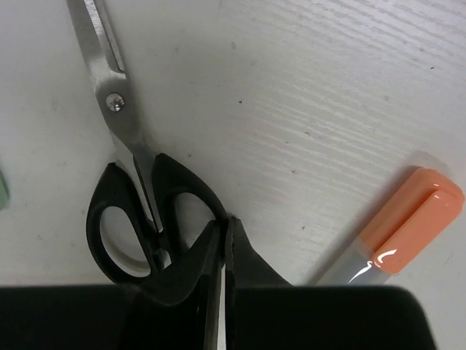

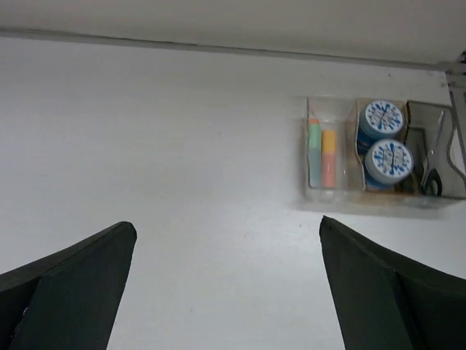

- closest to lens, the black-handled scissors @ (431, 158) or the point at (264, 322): point at (264, 322)
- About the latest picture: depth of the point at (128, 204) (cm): 50.4
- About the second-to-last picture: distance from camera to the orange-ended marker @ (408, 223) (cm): 13.0
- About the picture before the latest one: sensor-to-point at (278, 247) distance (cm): 15.3
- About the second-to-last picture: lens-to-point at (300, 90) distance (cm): 12.7
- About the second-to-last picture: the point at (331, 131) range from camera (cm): 13.2
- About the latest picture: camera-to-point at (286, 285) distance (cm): 46.7
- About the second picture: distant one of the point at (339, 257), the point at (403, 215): point at (403, 215)
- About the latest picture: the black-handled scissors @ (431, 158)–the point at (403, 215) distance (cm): 12.3
